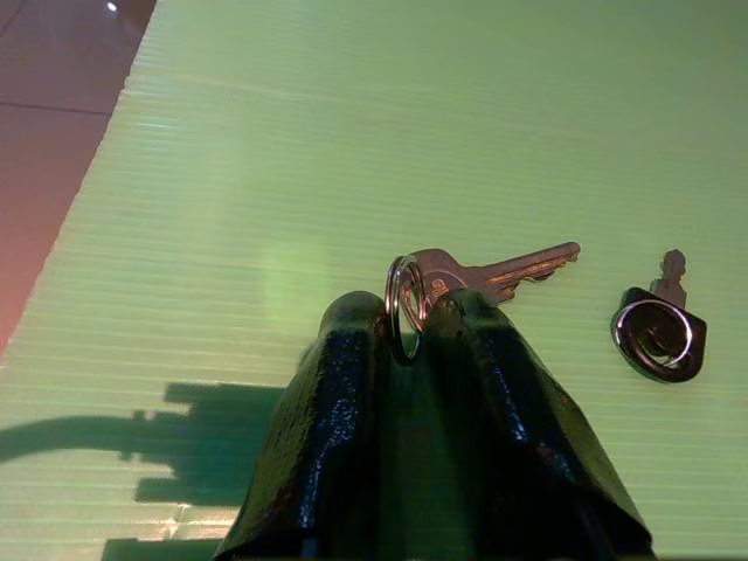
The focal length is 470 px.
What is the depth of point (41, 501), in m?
0.081
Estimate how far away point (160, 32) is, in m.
0.141
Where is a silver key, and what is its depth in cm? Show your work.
Position in the image: (497, 279)
Edge pixels: (424, 281), (562, 265)
Apparent size = sqrt((562 - 424)^2 + (281 - 265)^2) = 139 px
Physical size: about 3.4 cm
Depth = focal length * physical size / apparent size = 470 * 3.4 / 139 = 11.5 cm
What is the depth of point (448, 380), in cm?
9.2
